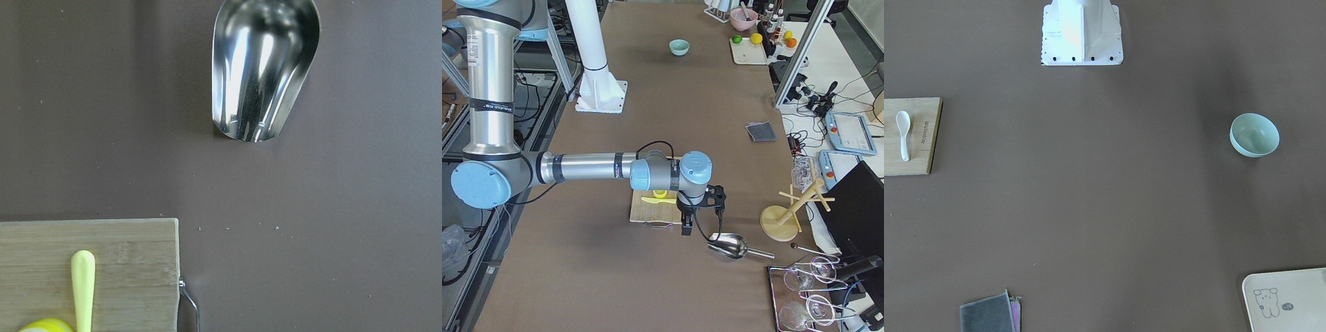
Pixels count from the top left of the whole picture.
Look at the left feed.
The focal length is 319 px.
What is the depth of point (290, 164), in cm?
33.6
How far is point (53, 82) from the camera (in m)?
0.333
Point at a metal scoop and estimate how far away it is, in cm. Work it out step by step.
Position in the image: (266, 65)
Opposite edges: (212, 71), (308, 71)
Size in the image = 308 − 212 = 96 px
Real size ≈ 9.3 cm
Distance from the camera = focal length × real size / size in the image = 319 × 9.3 / 96 = 30.9 cm
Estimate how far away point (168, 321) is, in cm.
32.2
